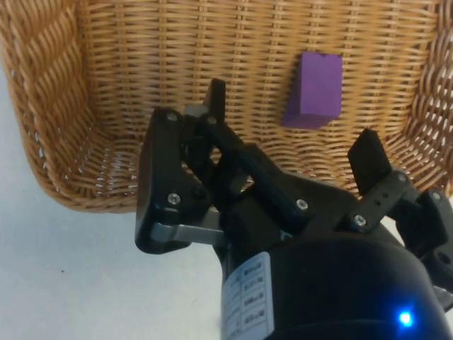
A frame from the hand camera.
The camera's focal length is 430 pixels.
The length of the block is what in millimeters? 54
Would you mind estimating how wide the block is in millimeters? 35
